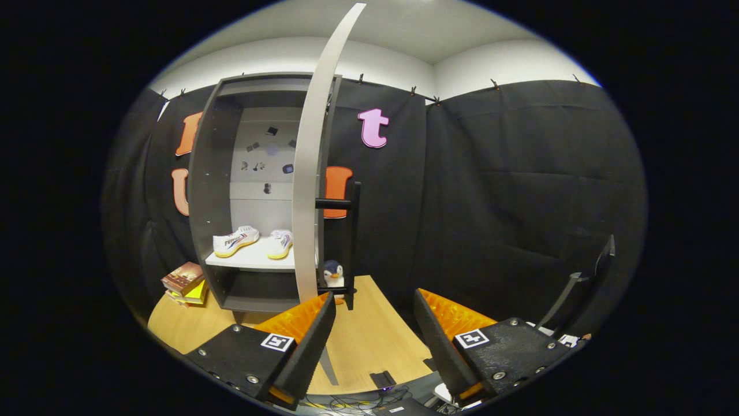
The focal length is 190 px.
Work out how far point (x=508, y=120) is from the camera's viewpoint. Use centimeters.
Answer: 58.3cm
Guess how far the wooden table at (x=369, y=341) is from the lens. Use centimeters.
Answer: 44.9cm
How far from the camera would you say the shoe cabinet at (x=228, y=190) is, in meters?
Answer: 0.561m
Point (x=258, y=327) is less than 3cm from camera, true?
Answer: No
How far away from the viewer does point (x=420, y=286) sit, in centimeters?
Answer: 110.8cm
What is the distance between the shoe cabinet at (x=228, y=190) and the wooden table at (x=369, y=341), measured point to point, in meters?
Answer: 0.775m
